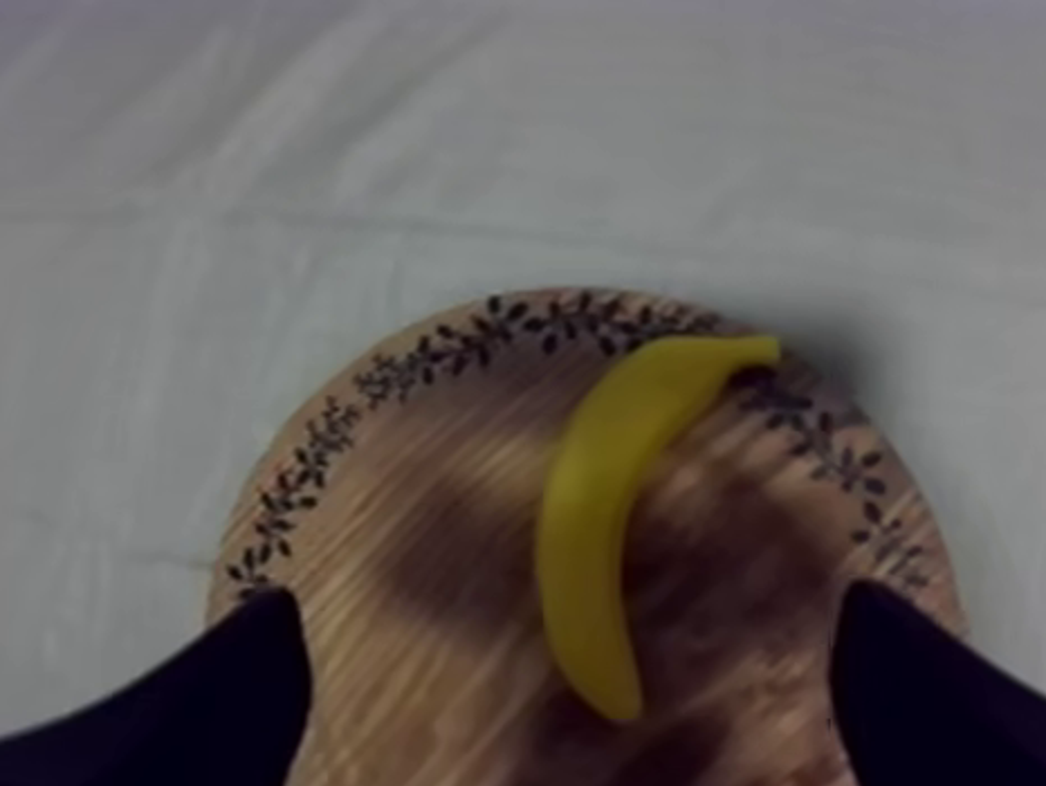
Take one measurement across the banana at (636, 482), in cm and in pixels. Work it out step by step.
Actual size ~ 12.8 cm
Endpoints: (563, 670), (694, 335)
Size in pixels = sqrt((694 - 563)**2 + (670 - 335)**2) = 360 px
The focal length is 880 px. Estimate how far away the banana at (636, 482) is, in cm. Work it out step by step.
Distance = focal length * actual size / size in pixels = 880 * 12.8 / 360 = 31.3 cm
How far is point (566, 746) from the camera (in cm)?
32.1
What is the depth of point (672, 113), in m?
0.354
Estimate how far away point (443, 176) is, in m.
0.362
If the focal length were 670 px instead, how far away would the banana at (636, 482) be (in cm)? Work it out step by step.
Distance = focal length * actual size / size in pixels = 670 * 12.8 / 360 = 23.8 cm
